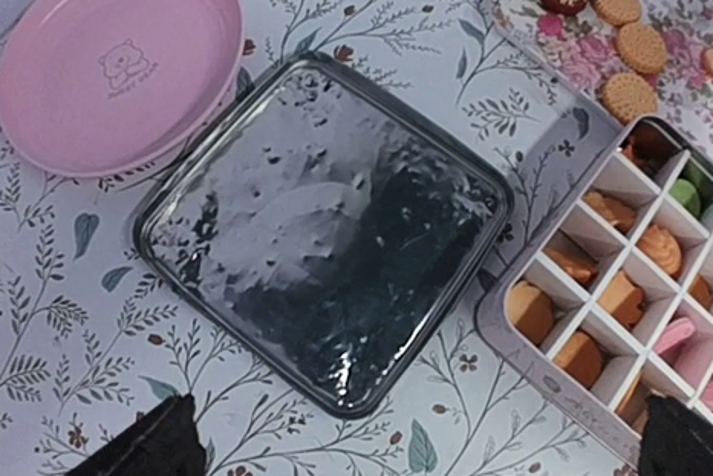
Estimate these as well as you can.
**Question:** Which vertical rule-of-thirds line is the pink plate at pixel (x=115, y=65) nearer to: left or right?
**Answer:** Left.

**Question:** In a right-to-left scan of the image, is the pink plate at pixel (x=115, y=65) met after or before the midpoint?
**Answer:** After.

